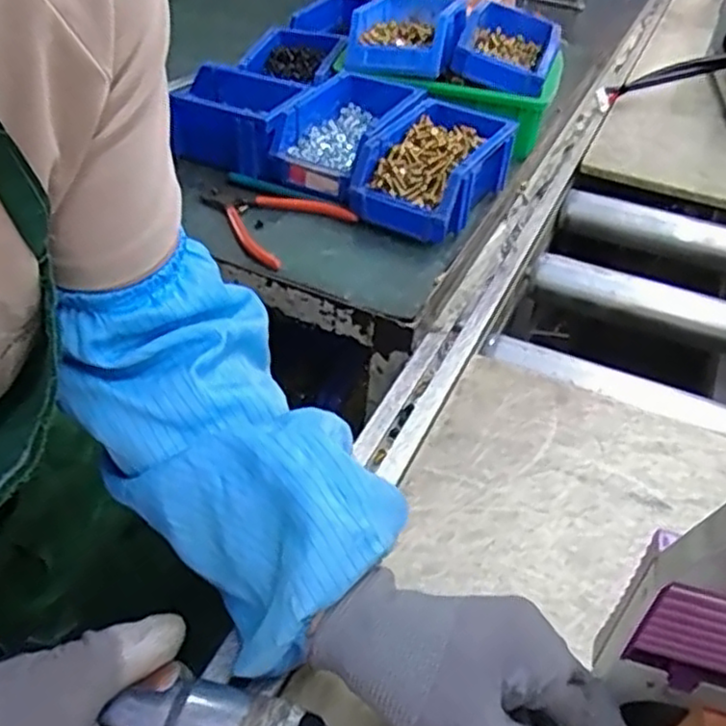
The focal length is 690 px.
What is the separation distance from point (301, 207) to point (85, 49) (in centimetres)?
44.6

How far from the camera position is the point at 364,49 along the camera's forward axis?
767 millimetres

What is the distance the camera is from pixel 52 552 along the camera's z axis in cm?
47.2

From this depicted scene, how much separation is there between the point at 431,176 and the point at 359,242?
91 millimetres

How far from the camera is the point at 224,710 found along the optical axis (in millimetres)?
294

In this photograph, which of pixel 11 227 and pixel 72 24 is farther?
pixel 11 227

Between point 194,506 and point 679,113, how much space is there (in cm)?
94.2

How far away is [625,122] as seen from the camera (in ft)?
3.015

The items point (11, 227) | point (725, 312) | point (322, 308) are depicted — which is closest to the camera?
point (11, 227)

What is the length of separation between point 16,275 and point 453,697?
0.238 metres

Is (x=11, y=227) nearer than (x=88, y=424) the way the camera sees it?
Yes

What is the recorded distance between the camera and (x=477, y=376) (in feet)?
1.769

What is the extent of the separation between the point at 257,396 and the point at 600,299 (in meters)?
0.450

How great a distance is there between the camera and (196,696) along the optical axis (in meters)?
0.298

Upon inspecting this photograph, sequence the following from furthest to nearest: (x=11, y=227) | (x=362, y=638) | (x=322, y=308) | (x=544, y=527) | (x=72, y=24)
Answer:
1. (x=322, y=308)
2. (x=544, y=527)
3. (x=362, y=638)
4. (x=11, y=227)
5. (x=72, y=24)

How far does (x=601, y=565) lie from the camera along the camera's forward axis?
419 millimetres

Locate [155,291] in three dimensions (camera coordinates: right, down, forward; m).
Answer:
(-0.098, -0.034, 0.328)

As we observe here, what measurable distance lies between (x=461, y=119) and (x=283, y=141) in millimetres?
182

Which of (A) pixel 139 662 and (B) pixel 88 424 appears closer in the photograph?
(A) pixel 139 662

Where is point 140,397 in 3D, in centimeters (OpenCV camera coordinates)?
(-10.3, 1.6, 32.1)

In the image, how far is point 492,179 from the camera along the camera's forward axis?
712 millimetres

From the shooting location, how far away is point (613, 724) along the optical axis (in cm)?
27.2

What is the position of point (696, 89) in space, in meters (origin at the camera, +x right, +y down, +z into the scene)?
(0.502, -0.412, 1.042)
